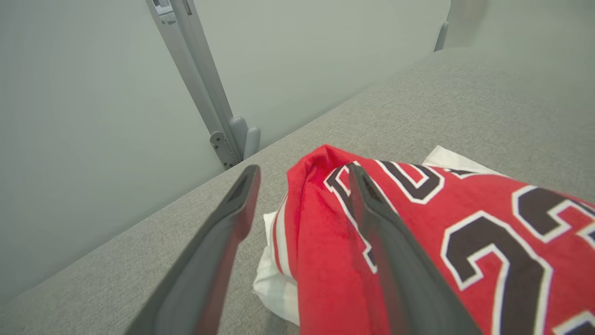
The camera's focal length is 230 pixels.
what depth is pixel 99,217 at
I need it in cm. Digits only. 45.6
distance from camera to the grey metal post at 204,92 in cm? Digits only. 45.5
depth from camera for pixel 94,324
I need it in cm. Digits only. 16.5
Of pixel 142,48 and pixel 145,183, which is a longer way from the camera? pixel 145,183
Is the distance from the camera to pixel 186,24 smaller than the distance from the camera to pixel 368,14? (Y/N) Y
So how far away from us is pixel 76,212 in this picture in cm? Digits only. 42.4
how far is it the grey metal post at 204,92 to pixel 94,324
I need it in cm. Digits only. 39.3
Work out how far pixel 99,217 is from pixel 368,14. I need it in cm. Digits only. 80.0
